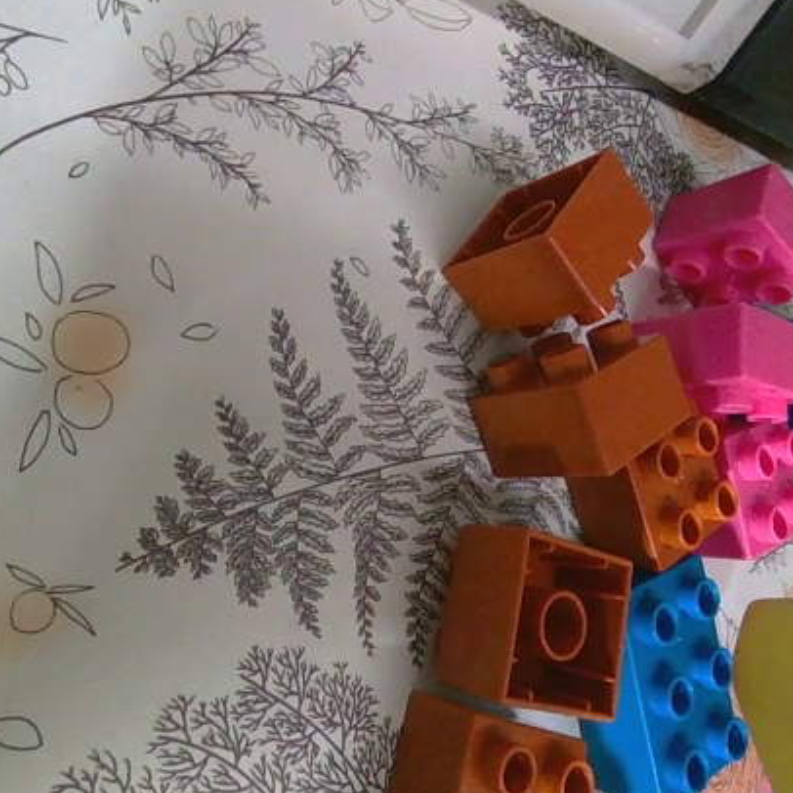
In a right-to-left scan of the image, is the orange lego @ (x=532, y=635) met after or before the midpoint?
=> before
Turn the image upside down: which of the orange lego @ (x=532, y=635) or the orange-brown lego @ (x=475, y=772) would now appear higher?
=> the orange-brown lego
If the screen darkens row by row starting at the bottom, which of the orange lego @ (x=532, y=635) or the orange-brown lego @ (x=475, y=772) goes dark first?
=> the orange-brown lego
